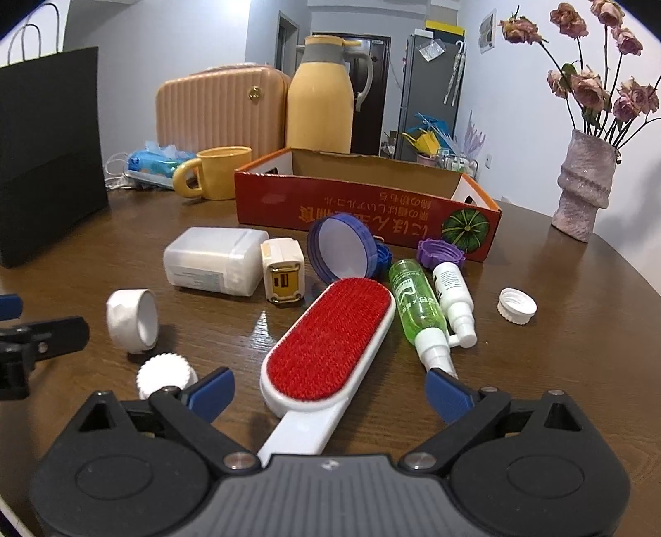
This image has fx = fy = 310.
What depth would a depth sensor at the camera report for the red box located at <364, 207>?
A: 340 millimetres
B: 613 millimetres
A

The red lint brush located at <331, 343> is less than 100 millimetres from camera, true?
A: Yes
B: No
B

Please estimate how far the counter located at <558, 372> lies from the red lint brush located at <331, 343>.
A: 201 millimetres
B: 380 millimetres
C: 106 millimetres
A

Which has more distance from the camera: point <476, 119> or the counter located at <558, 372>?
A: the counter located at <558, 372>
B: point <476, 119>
B

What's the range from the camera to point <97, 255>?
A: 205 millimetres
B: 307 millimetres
B

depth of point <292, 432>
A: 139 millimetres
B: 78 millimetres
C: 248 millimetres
A

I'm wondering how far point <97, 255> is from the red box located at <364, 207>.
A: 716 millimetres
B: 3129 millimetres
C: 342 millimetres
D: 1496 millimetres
C

